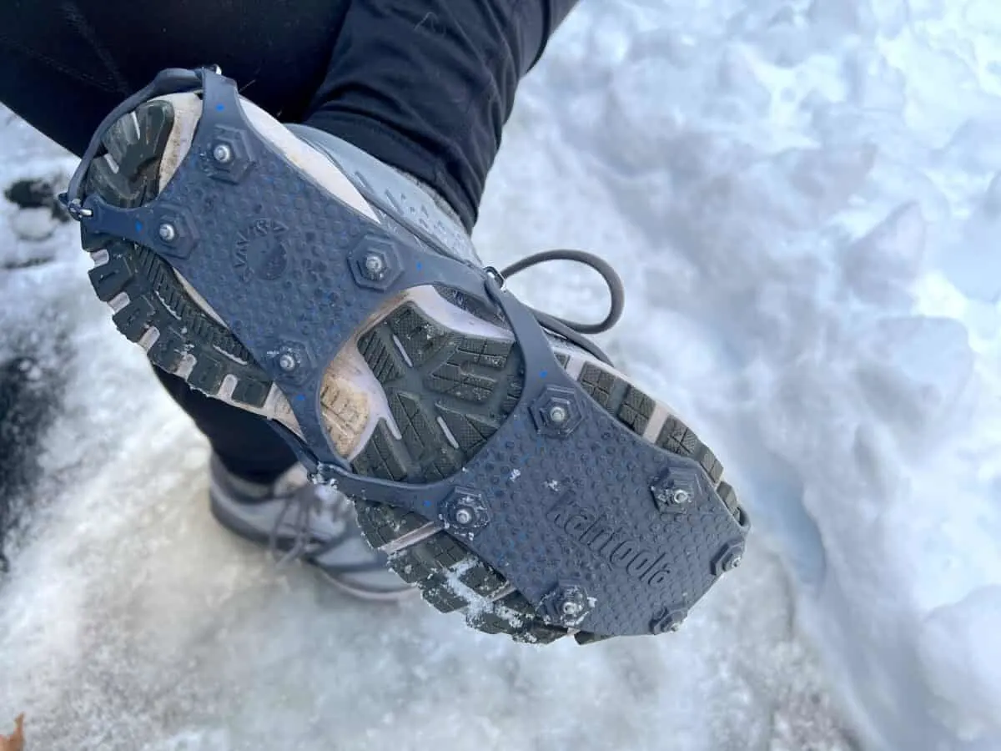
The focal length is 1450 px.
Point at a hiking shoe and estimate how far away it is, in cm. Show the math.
Location: (404, 365)
Endpoints: (98, 130), (694, 601)
Size in the image = √((694 − 98)² + (601 − 130)²) = 760 px
Real size ≈ 26.2 cm
Distance = focal length × real size ÷ size in the image = 1450 × 26.2 ÷ 760 = 50.0 cm
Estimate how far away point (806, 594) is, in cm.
71.5
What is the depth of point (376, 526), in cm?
51.8
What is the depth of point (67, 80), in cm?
55.7
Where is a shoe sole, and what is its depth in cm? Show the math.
Location: (399, 400)
Endpoints: (88, 190), (699, 596)
Size in the image = √((699 − 88)² + (596 − 190)²) = 734 px
Real size ≈ 25.3 cm
Distance = focal length × real size ÷ size in the image = 1450 × 25.3 ÷ 734 = 50.0 cm
